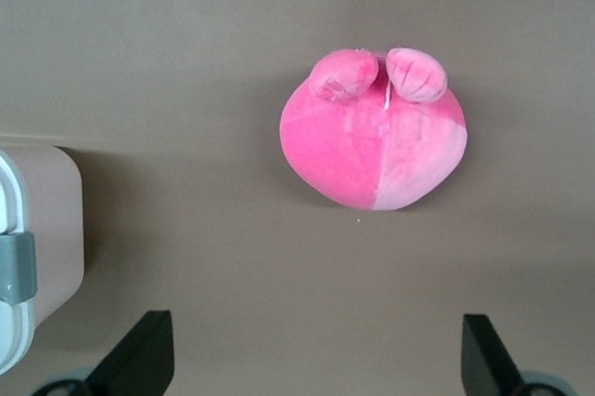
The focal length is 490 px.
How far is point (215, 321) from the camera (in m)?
0.61
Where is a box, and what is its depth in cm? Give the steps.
Position in the image: (14, 216)
Edges: (14, 146), (14, 363)
Size in pixels = 363 − 146 = 217 px
Real size ≈ 21.2 cm
Depth = focal length × real size ÷ size in pixels = 490 × 21.2 ÷ 217 = 47.9 cm
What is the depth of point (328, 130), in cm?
45.9
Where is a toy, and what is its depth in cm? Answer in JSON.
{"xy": [373, 133], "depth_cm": 44.2}
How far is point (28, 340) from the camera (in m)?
0.48
